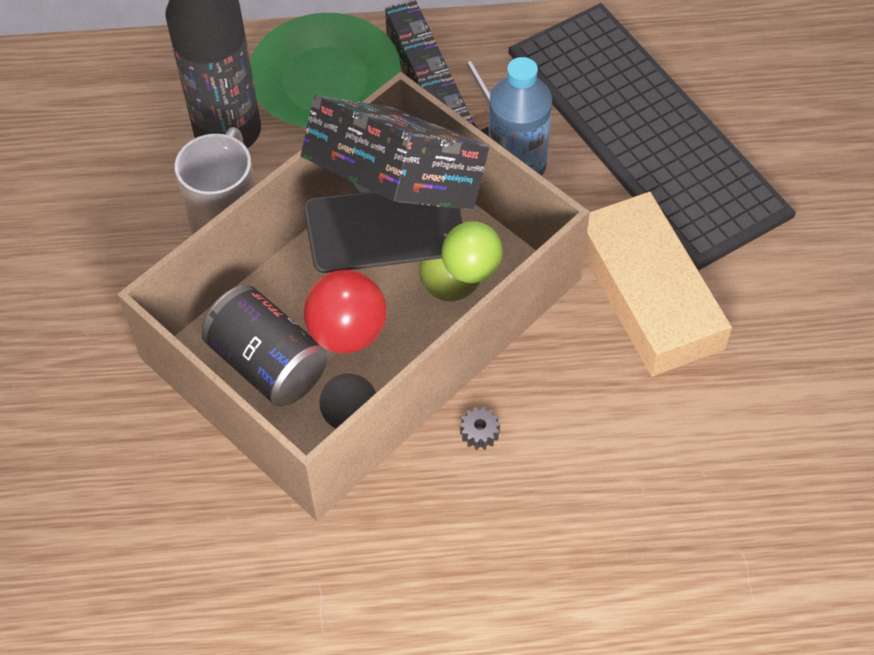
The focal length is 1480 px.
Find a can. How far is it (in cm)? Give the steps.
Pixel: (264, 345)
Opposite edges: (215, 301), (312, 388)
Size in the image = √((312 - 215)² + (388 - 301)²) = 130 px
Actual size ≈ 12.7 cm
Depth = focal length · actual size / size in the image = 1480 · 12.7 / 130 = 144.6 cm
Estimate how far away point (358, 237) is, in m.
1.443
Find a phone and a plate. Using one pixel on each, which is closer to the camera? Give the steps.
Phone: at (374, 231), depth ≈ 144.9 cm
Plate: at (320, 63), depth ≈ 169.5 cm
Compare the depths: 144.9 < 169.5
Answer: phone
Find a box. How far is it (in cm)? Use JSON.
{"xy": [394, 153], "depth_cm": 134.9}
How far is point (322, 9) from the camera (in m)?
2.063
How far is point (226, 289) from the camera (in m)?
1.529
